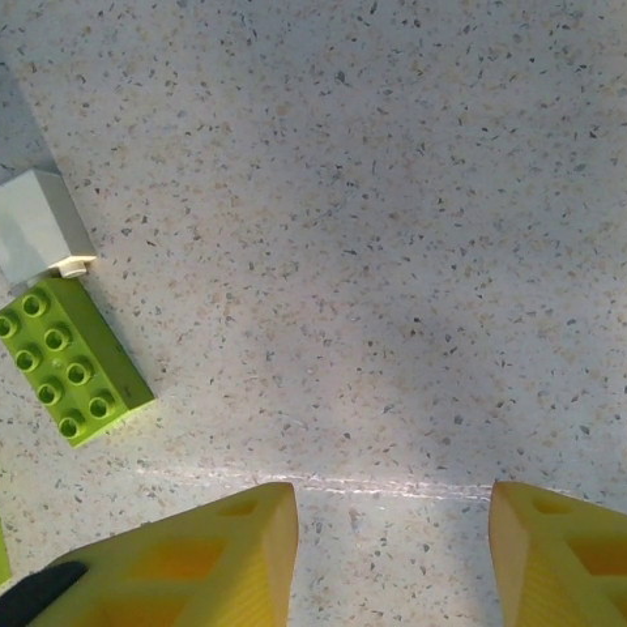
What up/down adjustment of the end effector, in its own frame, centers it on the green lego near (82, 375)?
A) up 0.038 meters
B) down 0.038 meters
B) down 0.038 meters
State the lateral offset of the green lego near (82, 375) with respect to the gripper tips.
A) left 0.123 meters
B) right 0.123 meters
A) left 0.123 meters
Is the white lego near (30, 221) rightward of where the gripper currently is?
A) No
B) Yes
A) No
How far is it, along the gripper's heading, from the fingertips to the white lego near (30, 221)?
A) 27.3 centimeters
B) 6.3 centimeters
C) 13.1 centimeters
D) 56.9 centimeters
C) 13.1 centimeters
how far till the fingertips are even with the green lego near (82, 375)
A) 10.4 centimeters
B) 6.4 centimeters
A) 10.4 centimeters
